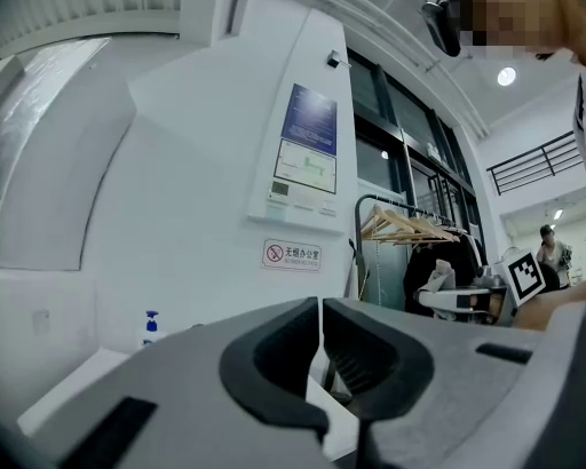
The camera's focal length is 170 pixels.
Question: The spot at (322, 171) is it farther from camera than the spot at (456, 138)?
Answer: No.

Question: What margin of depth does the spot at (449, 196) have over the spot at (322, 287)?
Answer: Just about 1.20 m.

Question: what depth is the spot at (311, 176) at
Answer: Its depth is about 0.75 m.

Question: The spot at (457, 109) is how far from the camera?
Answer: 2.70 m or so.

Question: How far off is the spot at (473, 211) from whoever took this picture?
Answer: Its depth is about 2.77 m.

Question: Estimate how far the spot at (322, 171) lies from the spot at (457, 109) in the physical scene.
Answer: About 5.65 m.

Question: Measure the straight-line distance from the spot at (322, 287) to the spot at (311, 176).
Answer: Around 0.50 m, point to point.

